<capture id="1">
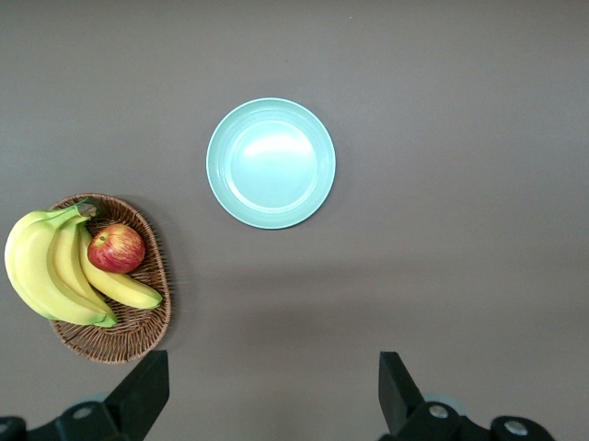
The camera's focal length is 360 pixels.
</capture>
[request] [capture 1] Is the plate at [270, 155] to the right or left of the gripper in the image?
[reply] left
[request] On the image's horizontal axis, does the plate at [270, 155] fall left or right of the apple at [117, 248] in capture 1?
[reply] right
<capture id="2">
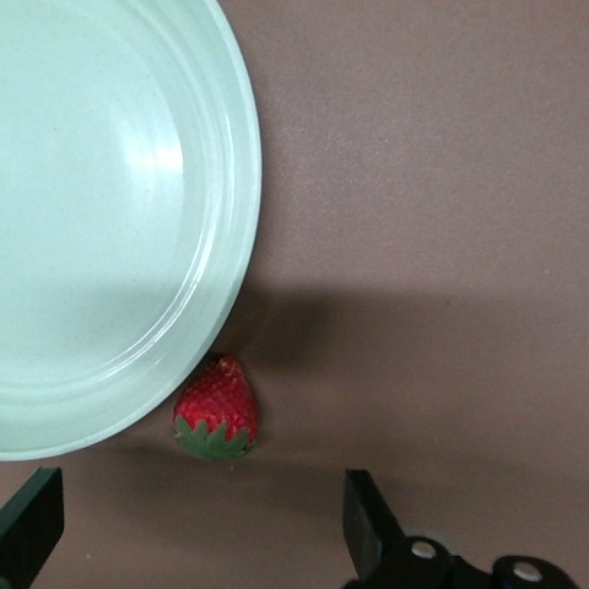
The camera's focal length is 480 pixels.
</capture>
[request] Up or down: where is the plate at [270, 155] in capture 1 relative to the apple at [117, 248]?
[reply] up
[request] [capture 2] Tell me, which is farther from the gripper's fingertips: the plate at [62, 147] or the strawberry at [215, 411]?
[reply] the plate
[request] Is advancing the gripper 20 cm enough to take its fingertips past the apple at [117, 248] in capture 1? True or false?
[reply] false
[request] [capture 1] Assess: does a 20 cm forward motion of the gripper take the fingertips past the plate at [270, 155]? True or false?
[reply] false
